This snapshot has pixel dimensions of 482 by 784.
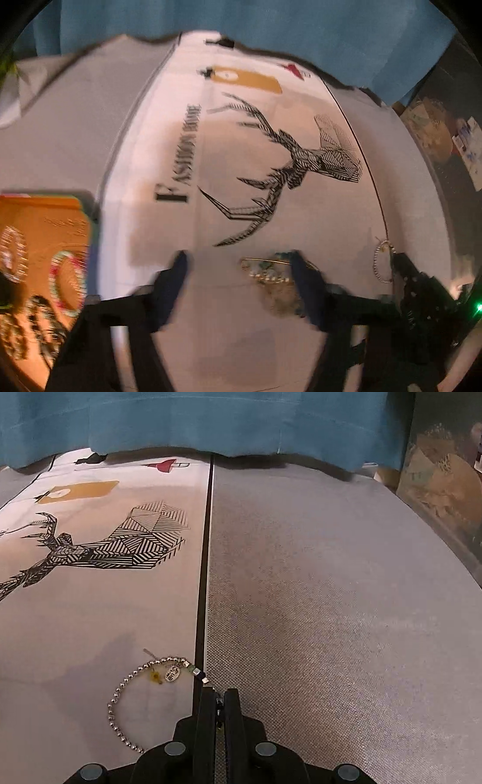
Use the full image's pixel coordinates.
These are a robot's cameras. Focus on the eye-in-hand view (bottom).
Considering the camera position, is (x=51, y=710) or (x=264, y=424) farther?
(x=264, y=424)

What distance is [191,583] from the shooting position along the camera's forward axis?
0.19 m

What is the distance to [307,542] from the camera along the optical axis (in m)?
0.25

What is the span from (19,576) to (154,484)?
0.21 metres

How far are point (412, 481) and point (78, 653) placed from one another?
0.57 metres

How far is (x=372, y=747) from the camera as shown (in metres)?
0.11

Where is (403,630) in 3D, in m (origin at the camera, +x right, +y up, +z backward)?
(0.126, -0.029, -0.179)

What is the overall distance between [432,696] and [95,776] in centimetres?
19.3

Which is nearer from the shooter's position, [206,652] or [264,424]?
[206,652]

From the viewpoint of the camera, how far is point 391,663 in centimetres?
15.5

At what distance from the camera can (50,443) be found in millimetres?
367

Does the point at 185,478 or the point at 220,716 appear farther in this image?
the point at 185,478

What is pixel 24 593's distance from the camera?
159 millimetres

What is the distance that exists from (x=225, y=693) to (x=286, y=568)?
0.13 meters

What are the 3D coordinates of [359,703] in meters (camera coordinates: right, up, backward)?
(0.068, -0.062, -0.131)

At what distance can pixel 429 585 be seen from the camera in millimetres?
235

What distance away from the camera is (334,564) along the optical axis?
228 millimetres
